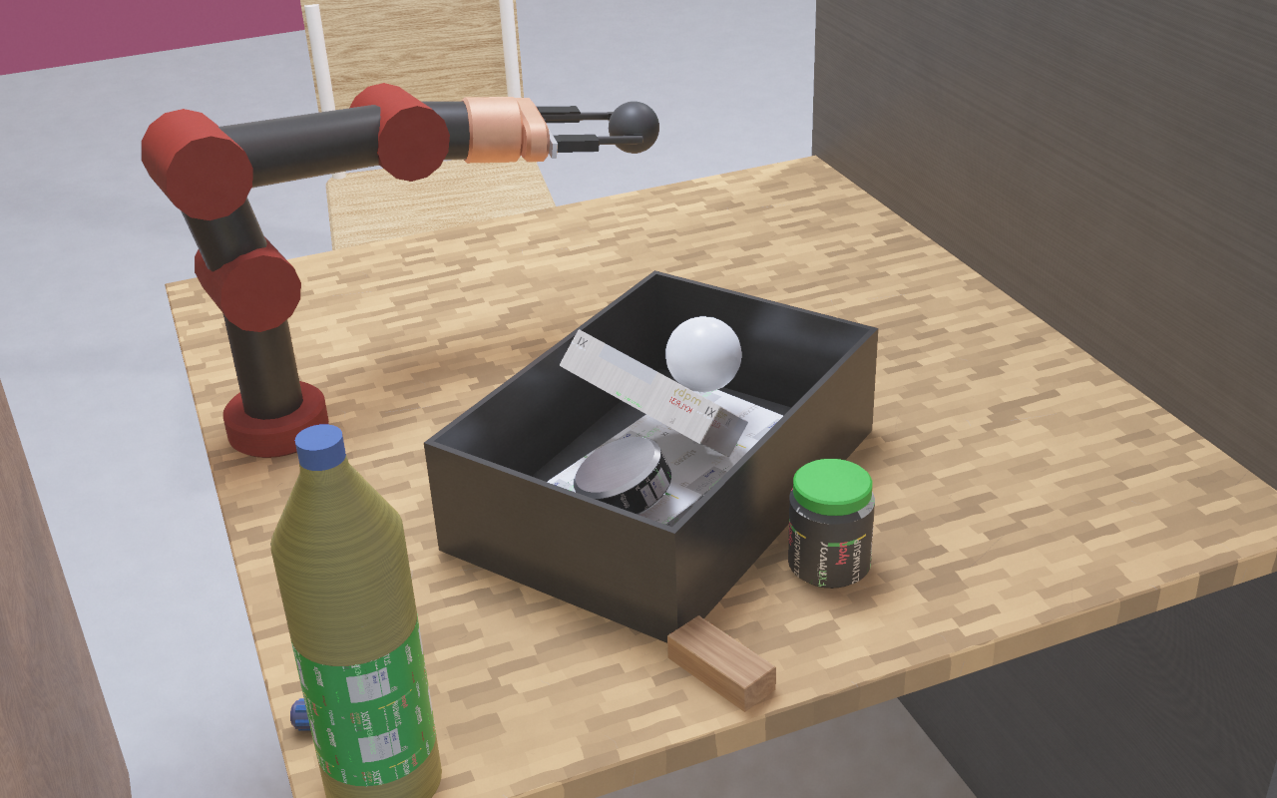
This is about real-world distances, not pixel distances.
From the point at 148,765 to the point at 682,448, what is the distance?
125.2cm

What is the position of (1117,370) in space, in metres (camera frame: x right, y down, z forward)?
(0.516, -0.031, 1.514)

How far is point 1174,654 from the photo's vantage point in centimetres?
153.5

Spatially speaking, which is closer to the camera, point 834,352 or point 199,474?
point 834,352

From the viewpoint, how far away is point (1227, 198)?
4.274ft

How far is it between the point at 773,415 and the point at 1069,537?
30.4 cm

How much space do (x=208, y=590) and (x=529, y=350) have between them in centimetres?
118.9

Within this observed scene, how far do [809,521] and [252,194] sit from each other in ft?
10.416

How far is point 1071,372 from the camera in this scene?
5.001 ft

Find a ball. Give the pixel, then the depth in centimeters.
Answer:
(635, 125), 152.4 centimeters

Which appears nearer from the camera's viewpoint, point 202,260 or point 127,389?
point 202,260

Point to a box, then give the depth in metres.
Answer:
[653,394], 1.278 metres

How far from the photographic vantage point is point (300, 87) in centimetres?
479.3

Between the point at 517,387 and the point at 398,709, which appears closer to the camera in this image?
the point at 398,709

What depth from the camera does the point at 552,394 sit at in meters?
1.384

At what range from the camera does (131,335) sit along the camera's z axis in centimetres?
334.2

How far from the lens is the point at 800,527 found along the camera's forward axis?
1209mm

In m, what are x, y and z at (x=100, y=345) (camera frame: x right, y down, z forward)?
(-1.265, -0.125, 3.306)

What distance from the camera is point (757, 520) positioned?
4.099 ft
